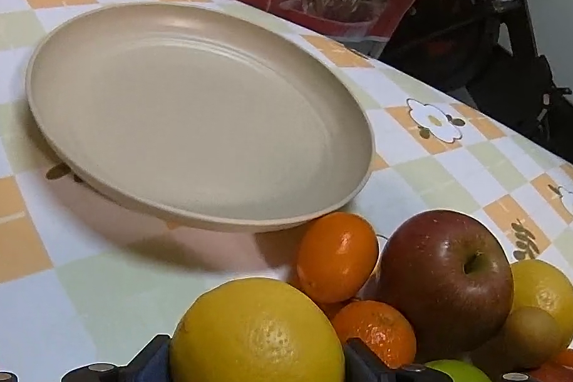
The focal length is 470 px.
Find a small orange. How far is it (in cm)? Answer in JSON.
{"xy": [337, 258], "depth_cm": 19.4}
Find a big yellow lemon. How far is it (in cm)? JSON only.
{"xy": [262, 371], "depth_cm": 12.2}
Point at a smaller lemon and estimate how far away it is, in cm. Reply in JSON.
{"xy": [547, 295], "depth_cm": 19.8}
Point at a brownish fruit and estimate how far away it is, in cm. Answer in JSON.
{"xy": [535, 336], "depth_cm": 16.8}
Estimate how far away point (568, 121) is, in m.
0.995
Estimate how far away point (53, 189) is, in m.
0.203
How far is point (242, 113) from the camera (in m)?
0.277
